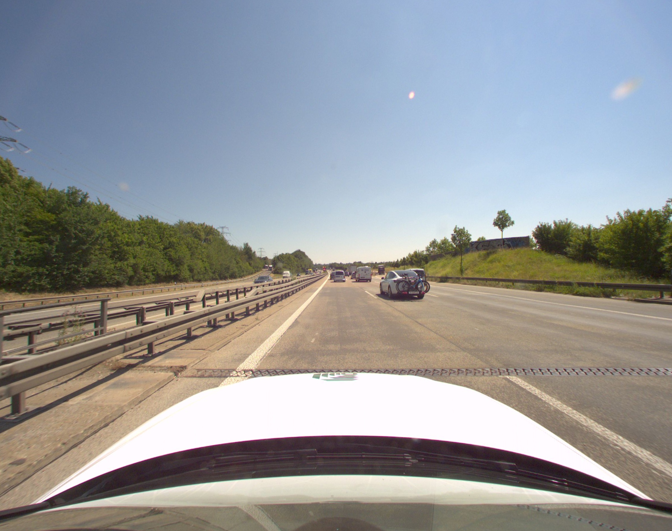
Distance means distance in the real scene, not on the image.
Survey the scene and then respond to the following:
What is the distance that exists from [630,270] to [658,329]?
79.0 ft

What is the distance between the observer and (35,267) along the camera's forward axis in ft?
81.8

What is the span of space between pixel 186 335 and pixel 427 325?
6080 millimetres

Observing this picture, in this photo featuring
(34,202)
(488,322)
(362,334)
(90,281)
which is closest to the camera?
(362,334)

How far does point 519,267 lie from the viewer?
29549mm

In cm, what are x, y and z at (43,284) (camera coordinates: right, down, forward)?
(-2794, 181, 2575)

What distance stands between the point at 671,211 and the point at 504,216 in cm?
2300

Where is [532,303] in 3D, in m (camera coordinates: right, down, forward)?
(8.68, 1.66, 12.35)

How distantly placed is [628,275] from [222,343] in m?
27.2

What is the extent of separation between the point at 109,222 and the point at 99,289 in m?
9.01

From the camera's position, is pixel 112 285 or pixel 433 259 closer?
pixel 112 285

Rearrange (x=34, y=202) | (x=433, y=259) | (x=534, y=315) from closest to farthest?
(x=534, y=315)
(x=34, y=202)
(x=433, y=259)

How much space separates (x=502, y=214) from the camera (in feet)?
135

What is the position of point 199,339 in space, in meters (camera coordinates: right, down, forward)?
(-3.02, 1.62, 6.02)

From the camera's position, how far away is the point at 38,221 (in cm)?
2688

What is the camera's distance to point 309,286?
30373 millimetres

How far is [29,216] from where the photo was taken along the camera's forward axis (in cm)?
3006

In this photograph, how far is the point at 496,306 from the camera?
11.3m

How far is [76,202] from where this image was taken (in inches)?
1160

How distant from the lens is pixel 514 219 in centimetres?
4069

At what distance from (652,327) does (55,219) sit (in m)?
41.3

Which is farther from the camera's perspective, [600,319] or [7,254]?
[7,254]
